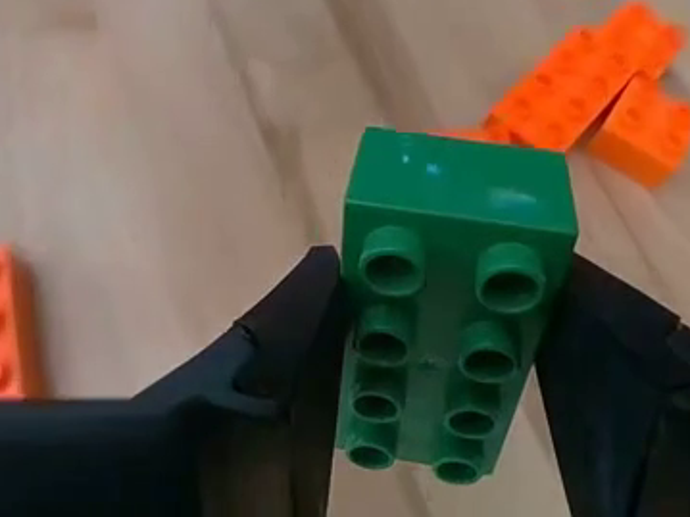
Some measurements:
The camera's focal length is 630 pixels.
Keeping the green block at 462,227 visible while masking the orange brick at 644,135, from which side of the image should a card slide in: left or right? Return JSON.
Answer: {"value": "right"}
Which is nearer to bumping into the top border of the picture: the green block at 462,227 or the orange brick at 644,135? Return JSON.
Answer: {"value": "the orange brick"}
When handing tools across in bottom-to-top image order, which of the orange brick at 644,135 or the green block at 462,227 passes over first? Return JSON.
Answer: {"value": "the green block"}
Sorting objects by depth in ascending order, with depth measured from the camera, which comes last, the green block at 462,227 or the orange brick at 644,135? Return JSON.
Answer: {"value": "the orange brick"}
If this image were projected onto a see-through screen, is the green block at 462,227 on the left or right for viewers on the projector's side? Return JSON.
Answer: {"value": "right"}
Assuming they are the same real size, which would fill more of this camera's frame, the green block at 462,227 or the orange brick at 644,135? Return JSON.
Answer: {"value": "the green block"}
